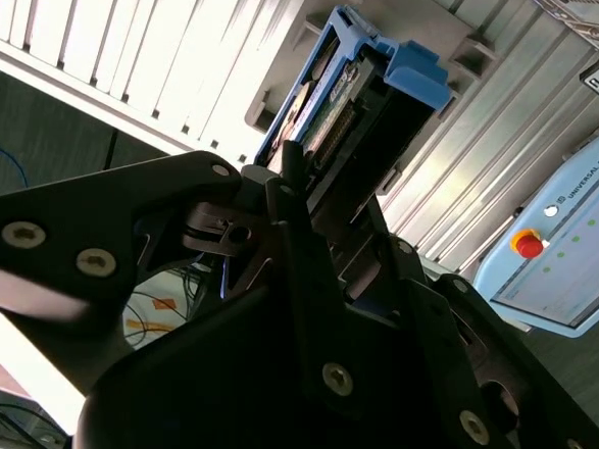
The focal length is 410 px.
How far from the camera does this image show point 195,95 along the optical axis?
47.7 cm

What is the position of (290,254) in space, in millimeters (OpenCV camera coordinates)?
(-2, 7, 91)

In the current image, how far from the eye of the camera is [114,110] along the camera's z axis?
0.490 m

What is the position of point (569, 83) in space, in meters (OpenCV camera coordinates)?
(0.308, -0.161, 0.456)

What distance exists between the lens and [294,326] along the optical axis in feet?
0.250

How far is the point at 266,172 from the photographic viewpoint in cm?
13.1

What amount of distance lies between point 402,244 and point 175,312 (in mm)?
1602

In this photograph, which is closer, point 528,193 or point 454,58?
point 454,58

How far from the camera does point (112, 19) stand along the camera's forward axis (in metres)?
0.434

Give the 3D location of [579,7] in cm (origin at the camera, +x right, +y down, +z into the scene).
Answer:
(24.3, -18.9, 34.6)

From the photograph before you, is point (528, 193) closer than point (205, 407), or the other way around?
point (205, 407)

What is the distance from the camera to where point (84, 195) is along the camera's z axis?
0.267 ft

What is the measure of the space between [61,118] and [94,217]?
1521 mm

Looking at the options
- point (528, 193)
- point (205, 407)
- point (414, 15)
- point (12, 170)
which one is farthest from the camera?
point (12, 170)

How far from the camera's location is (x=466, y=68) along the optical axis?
411 mm

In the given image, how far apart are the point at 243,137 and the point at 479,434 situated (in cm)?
46.7

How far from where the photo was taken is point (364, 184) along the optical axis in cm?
13.5

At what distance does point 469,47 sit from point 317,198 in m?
0.367

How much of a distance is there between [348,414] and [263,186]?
73 millimetres

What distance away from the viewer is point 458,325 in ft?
0.382

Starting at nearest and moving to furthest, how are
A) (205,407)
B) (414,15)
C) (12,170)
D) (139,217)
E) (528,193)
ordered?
(205,407) → (139,217) → (414,15) → (528,193) → (12,170)

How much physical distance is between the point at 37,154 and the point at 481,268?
59.01 inches

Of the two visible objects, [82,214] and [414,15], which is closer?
[82,214]
